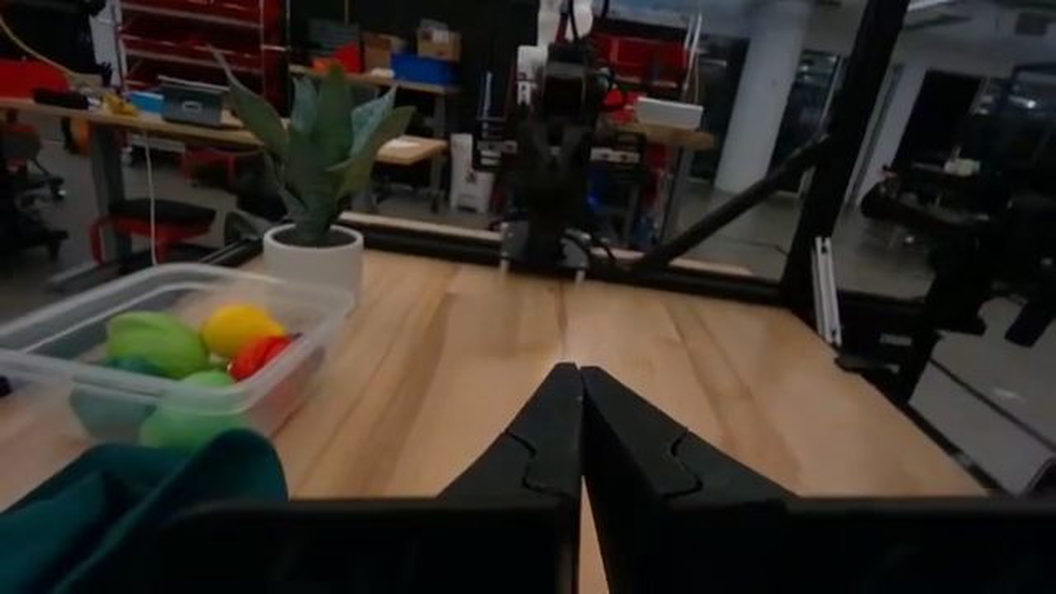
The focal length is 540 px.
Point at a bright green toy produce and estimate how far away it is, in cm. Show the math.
Position in the image: (149, 335)
Opposite edges: (107, 324), (208, 359)
Apparent size = sqrt((208 - 107)**2 + (359 - 324)**2) = 107 px
True size ~ 7.2 cm
Depth = focal length * true size / apparent size = 540 * 7.2 / 107 = 36.3 cm
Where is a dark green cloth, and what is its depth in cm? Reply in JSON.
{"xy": [83, 525], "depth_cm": 22.3}
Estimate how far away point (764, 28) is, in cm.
492.1
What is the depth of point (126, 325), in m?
0.37
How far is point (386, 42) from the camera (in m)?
4.43
